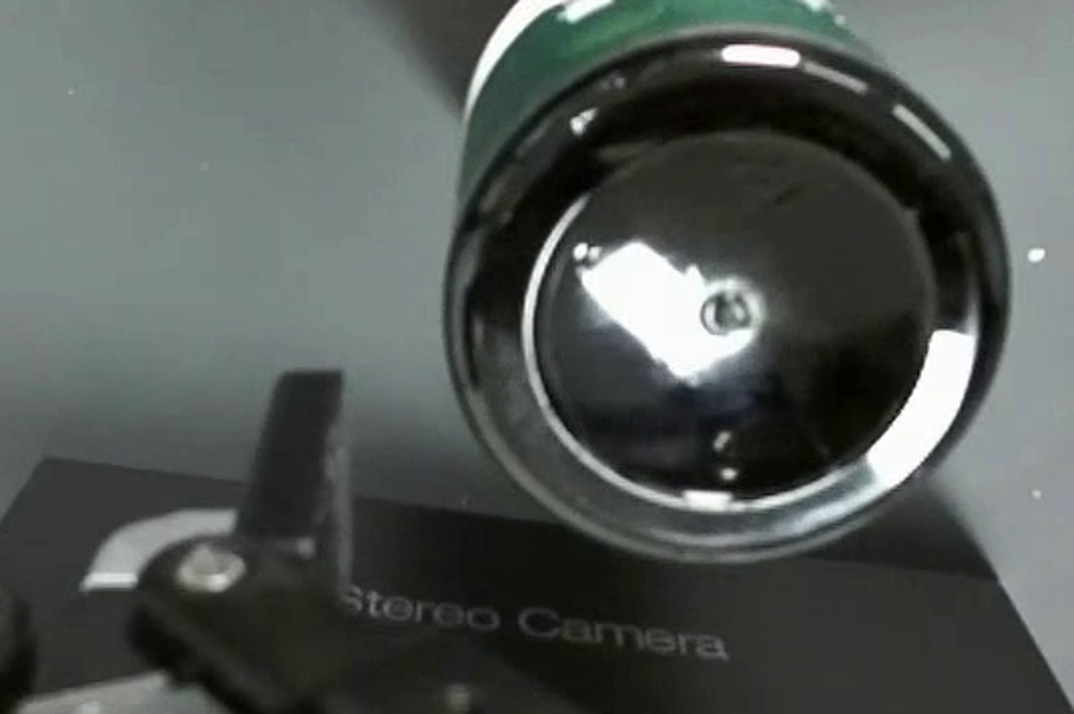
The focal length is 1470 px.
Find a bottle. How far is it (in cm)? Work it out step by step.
Location: (723, 281)
Edge pixels: (492, 455), (890, 74)
Apparent size = sqrt((890 - 492)^2 + (455 - 74)^2) = 551 px
Actual size: about 6.0 cm
Distance = focal length * actual size / apparent size = 1470 * 6.0 / 551 = 16.0 cm
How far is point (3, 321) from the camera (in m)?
0.289
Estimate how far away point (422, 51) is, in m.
0.268
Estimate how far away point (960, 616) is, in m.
0.286
